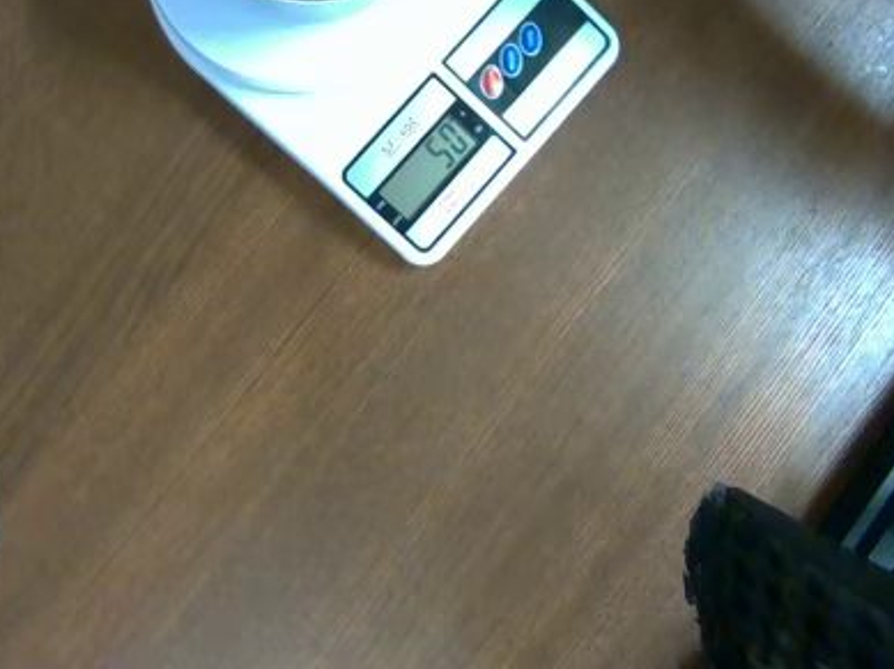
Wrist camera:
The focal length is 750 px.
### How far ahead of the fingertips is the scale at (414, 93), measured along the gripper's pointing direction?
11 in

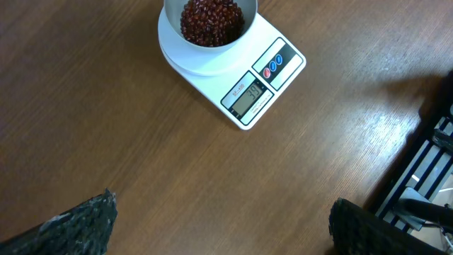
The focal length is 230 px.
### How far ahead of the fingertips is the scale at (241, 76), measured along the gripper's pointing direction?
11 in

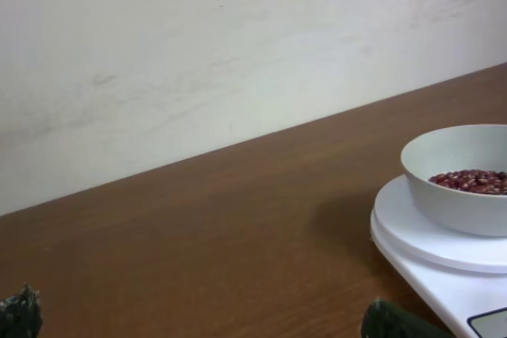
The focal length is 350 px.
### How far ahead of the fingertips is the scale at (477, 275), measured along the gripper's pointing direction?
5 in

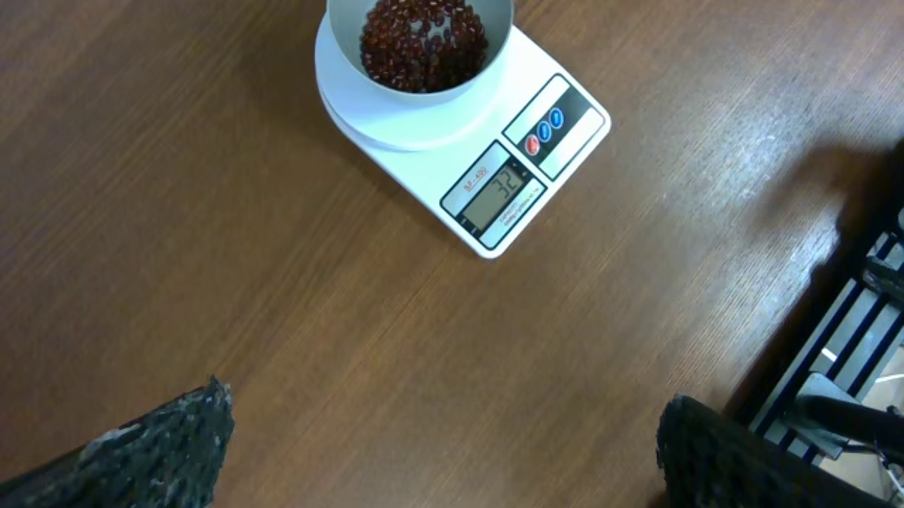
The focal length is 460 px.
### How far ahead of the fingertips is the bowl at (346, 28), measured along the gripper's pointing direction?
11 in

